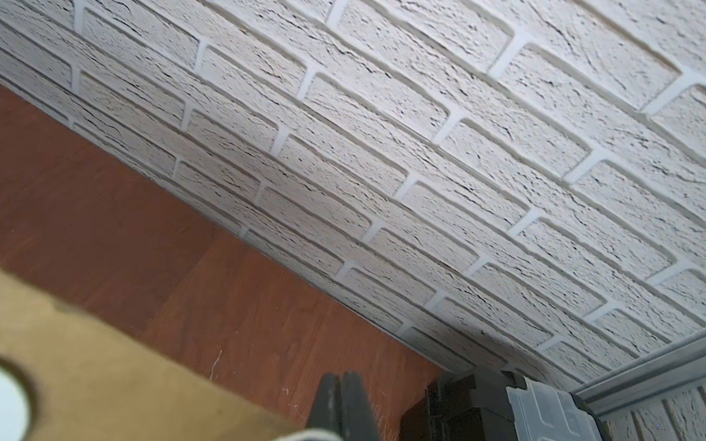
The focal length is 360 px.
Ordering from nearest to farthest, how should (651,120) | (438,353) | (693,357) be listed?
(651,120) < (693,357) < (438,353)

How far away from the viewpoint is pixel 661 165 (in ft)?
1.187

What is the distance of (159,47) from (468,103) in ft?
1.222

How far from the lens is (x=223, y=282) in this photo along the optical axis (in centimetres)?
52.0

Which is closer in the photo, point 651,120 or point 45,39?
point 651,120

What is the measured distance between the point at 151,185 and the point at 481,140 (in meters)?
0.488

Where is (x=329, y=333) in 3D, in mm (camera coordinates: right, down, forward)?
(-37, 159, 558)

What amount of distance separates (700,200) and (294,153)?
0.444m

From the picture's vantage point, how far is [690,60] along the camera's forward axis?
303 millimetres

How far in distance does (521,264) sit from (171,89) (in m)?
0.505

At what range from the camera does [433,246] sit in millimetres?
491

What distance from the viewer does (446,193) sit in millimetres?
438

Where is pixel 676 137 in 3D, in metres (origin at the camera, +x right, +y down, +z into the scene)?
(0.309, -0.074, 0.343)

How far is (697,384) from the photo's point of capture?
43.3 centimetres

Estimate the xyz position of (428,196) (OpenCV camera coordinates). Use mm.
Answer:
(93, -30, 447)

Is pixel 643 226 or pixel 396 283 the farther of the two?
pixel 396 283

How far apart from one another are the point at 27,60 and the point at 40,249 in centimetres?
27.3

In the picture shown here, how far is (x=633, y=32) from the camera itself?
0.983ft

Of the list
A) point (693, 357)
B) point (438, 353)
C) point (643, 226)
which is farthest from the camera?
point (438, 353)

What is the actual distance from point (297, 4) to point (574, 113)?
294 millimetres

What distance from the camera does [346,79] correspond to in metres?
0.379

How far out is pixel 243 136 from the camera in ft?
1.511

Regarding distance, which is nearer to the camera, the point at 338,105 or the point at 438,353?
the point at 338,105
